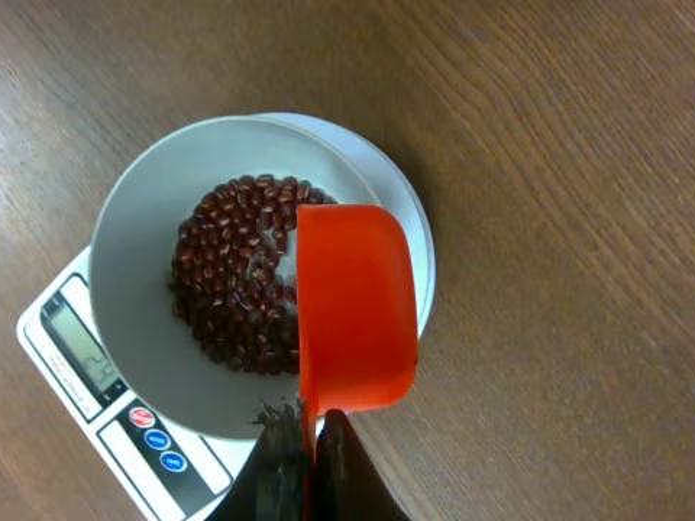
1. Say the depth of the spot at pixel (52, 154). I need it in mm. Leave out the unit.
271
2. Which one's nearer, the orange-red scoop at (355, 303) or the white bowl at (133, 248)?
orange-red scoop
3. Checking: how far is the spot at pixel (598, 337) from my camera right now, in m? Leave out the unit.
0.241
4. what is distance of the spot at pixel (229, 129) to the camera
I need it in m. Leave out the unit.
0.176
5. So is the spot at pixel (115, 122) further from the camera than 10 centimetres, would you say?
yes
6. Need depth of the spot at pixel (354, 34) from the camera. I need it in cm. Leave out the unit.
25.2
